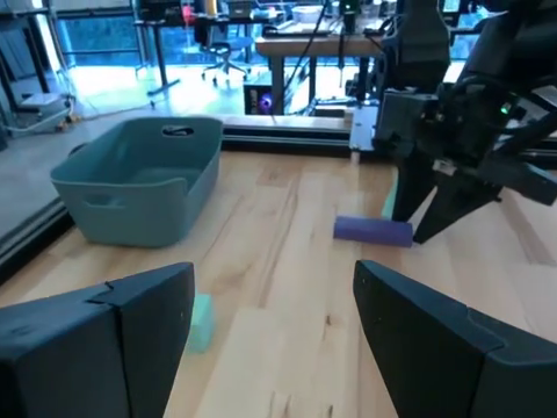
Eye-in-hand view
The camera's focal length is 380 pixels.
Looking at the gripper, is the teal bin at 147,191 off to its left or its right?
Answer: Hmm, left.
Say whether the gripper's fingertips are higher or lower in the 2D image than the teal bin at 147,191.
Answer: The gripper's fingertips are lower in the 2D image.
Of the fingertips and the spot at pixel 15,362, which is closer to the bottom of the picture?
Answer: The spot at pixel 15,362 is closer to the bottom edge than the fingertips.
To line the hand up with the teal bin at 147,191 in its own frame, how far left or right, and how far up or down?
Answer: Move the gripper 3.6 inches to the left and 1.6 inches down.
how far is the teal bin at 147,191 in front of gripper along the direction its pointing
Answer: 9.0 inches more.
